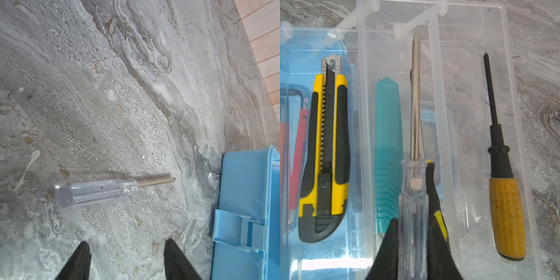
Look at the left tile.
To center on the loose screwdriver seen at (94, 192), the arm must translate left.
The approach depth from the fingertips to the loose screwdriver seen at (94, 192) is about 5.4 centimeters.
